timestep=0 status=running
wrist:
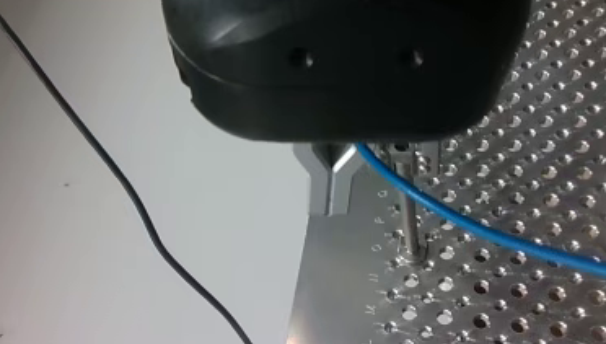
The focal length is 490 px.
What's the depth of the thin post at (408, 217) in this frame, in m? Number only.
0.270
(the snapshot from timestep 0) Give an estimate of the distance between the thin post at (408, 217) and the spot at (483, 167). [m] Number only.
0.093
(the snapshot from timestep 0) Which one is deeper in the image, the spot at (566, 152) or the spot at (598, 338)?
spot at (566, 152)
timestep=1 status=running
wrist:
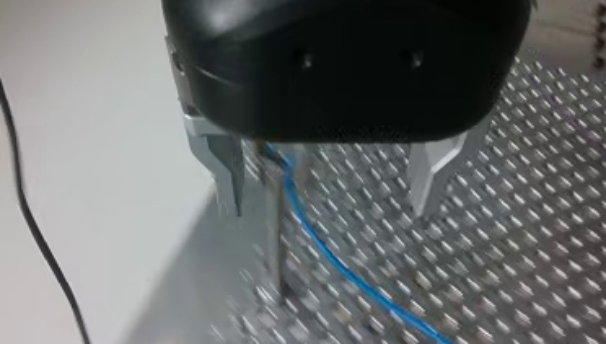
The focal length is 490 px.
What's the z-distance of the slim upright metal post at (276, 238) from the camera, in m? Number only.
0.260
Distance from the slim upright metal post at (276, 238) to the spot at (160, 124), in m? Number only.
0.188
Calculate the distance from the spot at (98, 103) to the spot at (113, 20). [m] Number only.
0.118
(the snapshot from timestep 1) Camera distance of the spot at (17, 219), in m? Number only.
0.342
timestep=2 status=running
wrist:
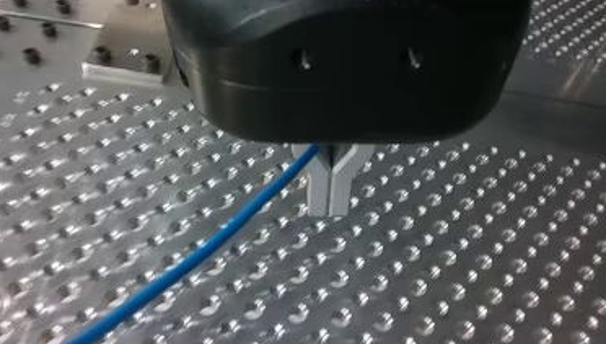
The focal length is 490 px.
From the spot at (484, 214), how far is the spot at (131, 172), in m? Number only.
0.200
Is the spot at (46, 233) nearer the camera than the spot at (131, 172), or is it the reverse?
spot at (46, 233)
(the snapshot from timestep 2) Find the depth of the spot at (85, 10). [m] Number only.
0.354
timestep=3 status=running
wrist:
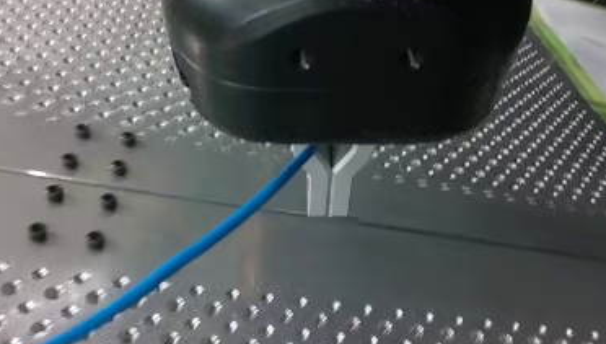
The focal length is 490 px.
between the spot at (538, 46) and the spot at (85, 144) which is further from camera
spot at (538, 46)
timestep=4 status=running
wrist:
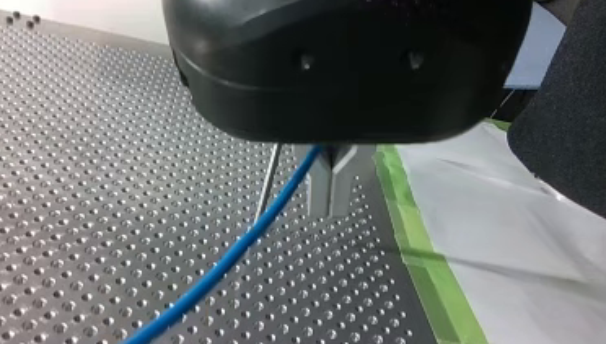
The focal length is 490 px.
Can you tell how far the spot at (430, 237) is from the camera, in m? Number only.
0.555
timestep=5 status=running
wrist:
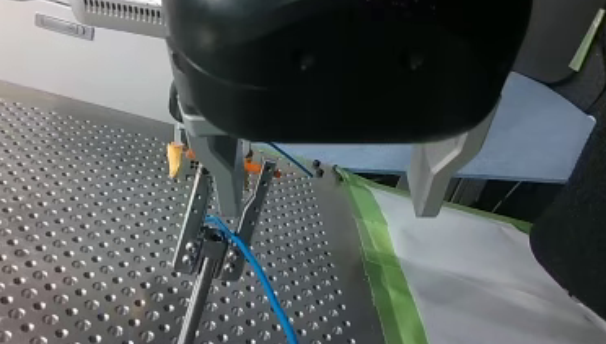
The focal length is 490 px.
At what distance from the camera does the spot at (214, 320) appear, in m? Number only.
0.351
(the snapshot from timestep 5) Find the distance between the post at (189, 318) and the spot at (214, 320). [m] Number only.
0.119
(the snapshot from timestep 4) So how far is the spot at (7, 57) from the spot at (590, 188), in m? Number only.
0.860
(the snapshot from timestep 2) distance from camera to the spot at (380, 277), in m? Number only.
0.245
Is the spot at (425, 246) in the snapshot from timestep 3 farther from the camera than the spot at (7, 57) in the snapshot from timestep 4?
no
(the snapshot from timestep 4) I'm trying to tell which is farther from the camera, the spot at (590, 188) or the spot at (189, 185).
spot at (590, 188)
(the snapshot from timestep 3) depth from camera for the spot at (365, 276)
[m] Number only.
0.311
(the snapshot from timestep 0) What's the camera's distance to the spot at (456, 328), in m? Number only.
0.286
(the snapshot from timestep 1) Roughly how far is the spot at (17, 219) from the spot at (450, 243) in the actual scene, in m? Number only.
0.298
